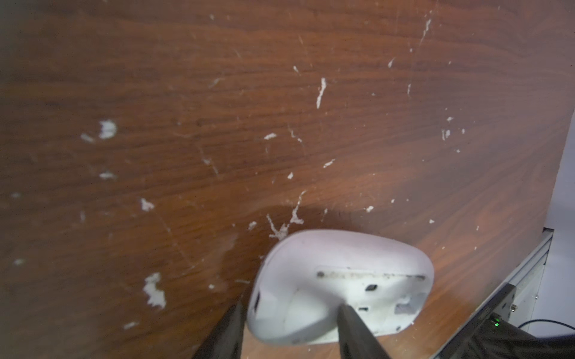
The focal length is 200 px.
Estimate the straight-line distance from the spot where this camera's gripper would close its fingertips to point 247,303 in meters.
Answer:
0.019

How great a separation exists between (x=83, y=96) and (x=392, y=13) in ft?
0.406

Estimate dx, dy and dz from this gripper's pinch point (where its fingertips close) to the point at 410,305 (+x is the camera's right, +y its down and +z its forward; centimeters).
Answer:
(6.9, 1.0, 1.8)

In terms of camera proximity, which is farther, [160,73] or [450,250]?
[450,250]

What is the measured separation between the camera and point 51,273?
2.41 inches

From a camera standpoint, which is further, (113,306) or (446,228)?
(446,228)

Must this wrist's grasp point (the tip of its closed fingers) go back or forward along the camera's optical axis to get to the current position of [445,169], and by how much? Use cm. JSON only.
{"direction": "forward", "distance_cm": 5.1}

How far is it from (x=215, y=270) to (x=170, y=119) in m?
0.057

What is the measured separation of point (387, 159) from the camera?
4.54 inches

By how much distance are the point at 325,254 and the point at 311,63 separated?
0.246 feet

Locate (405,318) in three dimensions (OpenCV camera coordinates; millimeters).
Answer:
(67, 69, 115)

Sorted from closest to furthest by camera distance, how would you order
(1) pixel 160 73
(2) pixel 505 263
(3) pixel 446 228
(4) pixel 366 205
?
(1) pixel 160 73, (4) pixel 366 205, (3) pixel 446 228, (2) pixel 505 263

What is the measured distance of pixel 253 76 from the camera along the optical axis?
7.4cm

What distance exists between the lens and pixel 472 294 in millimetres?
247

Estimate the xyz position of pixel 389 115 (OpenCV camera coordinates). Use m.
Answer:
(0.055, -0.037, 0.108)

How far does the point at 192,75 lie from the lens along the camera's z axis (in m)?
0.066

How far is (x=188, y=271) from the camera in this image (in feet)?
0.259

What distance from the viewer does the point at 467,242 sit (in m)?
0.198

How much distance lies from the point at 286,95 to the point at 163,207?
0.196 feet

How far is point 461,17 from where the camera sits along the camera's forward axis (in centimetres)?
11.6

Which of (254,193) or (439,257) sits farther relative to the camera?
(439,257)

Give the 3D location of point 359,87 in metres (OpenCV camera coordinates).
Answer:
(0.034, -0.045, 0.096)

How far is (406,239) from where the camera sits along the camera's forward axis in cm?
14.3

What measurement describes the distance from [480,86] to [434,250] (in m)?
0.120

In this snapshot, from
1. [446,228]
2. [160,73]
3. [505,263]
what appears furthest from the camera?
[505,263]

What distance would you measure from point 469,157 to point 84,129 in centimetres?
22.6

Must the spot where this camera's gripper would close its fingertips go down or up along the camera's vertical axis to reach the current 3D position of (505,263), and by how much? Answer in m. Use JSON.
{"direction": "down", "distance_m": 0.043}
